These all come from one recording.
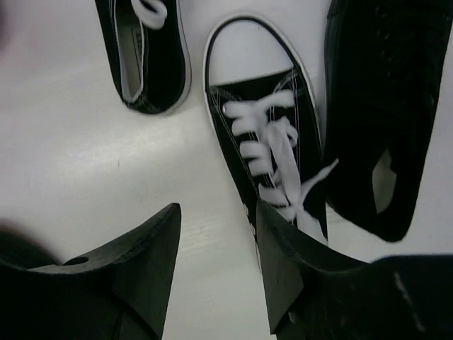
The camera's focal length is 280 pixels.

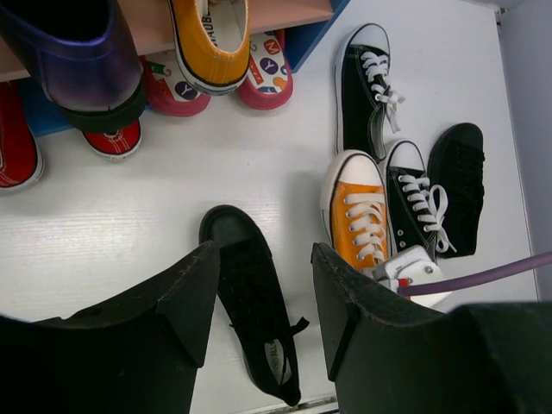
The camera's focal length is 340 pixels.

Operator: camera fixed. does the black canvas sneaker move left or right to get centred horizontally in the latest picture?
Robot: Left
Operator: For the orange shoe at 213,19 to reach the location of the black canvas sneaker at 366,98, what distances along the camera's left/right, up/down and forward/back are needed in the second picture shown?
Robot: Right 7.6 in, down 0.8 in, forward 6.7 in
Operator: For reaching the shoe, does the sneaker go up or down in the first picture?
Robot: Up
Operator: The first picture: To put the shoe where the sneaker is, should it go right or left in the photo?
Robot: Right
